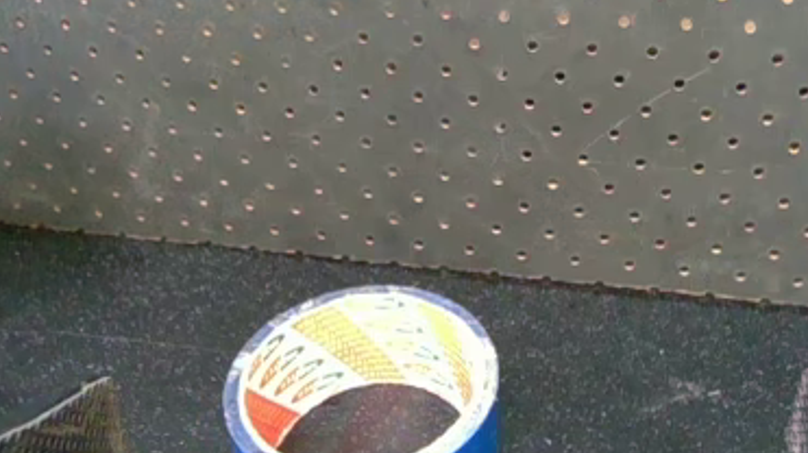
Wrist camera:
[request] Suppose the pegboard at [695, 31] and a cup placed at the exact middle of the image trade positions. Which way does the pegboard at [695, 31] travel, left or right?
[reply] Left.
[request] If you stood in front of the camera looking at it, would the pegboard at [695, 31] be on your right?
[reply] No.
